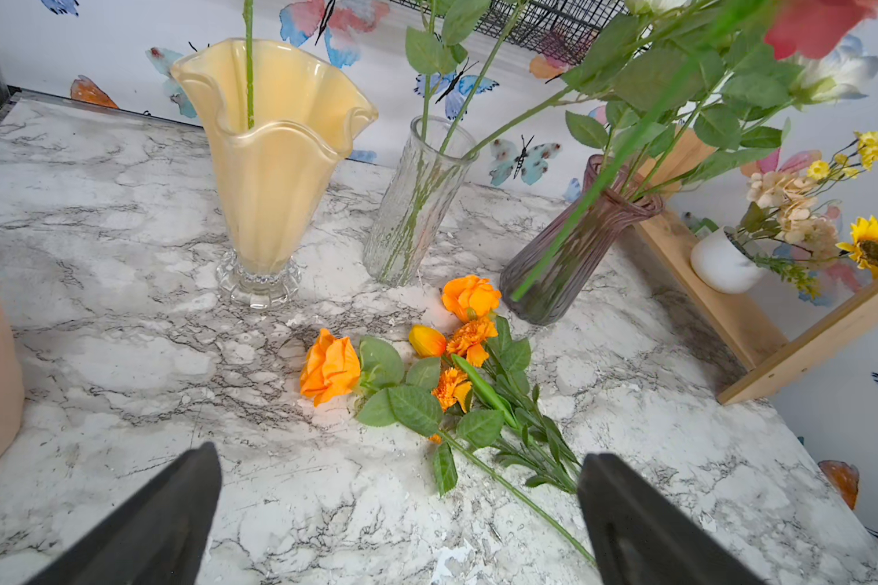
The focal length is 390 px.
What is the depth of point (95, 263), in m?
0.391
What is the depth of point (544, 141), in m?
0.730
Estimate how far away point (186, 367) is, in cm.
36.0
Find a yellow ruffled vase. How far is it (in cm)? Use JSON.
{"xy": [274, 161], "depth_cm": 28.0}
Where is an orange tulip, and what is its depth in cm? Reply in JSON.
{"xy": [429, 342], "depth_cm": 43.1}
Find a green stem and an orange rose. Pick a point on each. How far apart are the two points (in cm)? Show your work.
Green stem: pixel (494, 475), depth ~ 37.7 cm
Orange rose: pixel (332, 370), depth ~ 36.0 cm
Offset across the image ~ 18.3 cm
Depth offset = 37.7 - 36.0 = 1.7 cm
Distance = sqrt(offset across the image**2 + depth offset**2) = sqrt(18.3**2 + 1.7**2) = 18.4 cm
